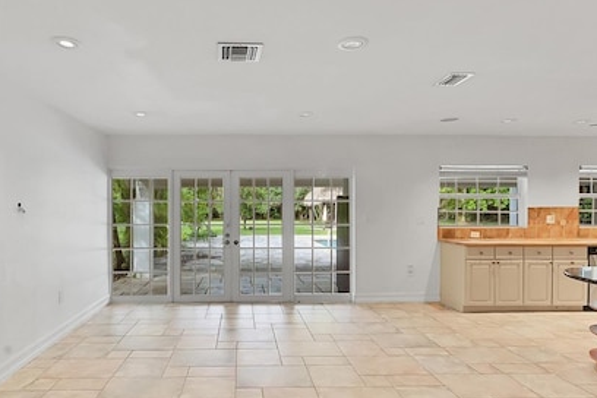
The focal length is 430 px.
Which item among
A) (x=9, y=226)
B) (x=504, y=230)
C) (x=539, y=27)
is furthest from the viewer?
(x=504, y=230)

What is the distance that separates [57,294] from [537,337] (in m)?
5.01

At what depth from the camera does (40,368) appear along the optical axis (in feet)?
11.0

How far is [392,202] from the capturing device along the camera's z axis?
6.26m

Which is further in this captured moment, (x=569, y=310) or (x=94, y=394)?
(x=569, y=310)

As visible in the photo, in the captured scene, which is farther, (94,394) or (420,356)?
(420,356)

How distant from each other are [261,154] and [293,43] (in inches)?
130

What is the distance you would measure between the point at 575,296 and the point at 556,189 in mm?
1574

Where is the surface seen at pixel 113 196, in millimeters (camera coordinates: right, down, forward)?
(-2622, -27, 5858)

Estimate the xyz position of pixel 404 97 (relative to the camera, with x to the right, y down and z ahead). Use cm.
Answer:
(99, -96, 424)

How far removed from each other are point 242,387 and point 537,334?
339 centimetres

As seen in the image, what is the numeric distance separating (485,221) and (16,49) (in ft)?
20.0

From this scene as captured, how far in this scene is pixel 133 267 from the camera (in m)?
5.87

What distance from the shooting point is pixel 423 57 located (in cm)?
318

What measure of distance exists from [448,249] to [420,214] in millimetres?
618

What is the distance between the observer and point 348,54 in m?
3.07

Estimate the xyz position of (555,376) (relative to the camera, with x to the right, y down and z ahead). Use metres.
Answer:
(2.04, 1.43, 3.52)

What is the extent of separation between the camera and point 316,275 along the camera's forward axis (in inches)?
243

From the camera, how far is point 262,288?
6.07m

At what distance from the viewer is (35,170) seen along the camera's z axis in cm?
376

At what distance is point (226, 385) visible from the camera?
312cm

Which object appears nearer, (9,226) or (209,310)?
(9,226)

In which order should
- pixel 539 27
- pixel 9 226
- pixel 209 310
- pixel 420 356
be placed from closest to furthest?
pixel 539 27
pixel 9 226
pixel 420 356
pixel 209 310
